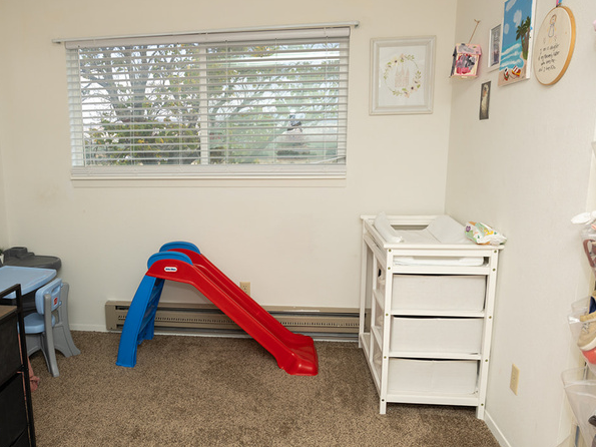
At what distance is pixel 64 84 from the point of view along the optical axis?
3.21 m

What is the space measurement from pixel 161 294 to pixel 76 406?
3.54 ft

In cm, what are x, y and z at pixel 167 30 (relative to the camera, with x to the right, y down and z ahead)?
(-86, -125, 316)

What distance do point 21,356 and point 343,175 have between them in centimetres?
223

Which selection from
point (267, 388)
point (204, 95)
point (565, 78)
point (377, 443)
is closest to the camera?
point (565, 78)

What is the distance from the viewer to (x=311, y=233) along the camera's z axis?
336 centimetres

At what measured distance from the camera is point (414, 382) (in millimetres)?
2543

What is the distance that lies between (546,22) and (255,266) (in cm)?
209

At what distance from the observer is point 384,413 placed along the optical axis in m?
2.52

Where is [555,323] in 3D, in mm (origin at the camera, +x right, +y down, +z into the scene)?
(902, 362, 1930)

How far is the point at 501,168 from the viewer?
2447 mm

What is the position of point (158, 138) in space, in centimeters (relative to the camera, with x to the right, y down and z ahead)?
(-96, -58, 327)

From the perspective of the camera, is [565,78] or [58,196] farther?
[58,196]

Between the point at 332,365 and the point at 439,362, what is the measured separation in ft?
2.37

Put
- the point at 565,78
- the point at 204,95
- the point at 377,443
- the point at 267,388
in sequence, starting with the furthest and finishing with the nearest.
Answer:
the point at 204,95
the point at 267,388
the point at 377,443
the point at 565,78

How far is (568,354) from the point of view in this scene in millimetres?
1833

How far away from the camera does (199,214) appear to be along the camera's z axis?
3.33 m

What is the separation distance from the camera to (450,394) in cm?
255

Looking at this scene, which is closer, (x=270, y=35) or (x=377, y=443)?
(x=377, y=443)

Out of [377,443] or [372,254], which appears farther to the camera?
[372,254]

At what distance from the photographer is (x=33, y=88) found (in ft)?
10.5

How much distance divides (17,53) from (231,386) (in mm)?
2649

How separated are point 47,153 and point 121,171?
56cm
